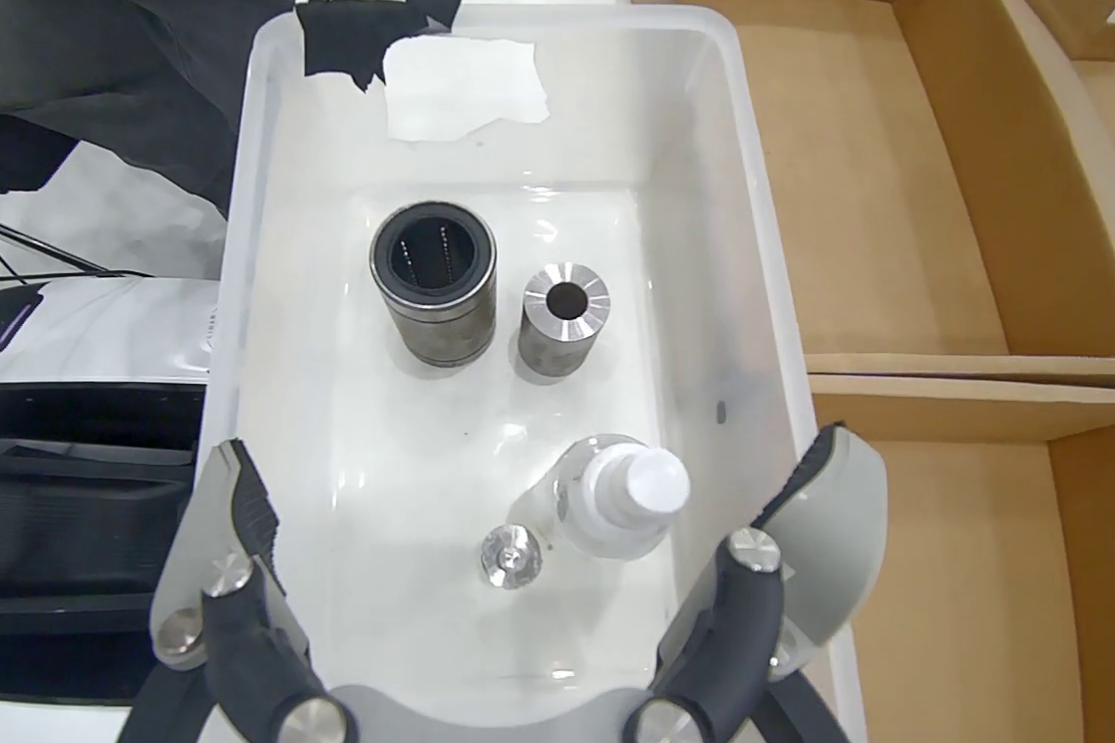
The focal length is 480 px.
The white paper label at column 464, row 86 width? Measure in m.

0.044 m wide.

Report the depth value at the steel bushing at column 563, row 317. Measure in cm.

21.4 cm, roughly.

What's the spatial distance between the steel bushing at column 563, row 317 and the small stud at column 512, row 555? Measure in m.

I'd say 0.104 m.

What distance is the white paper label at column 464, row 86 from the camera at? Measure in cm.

I'd say 21.6 cm.

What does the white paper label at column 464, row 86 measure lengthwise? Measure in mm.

It's 72 mm long.

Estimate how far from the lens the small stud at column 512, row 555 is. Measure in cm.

Roughly 18.5 cm.

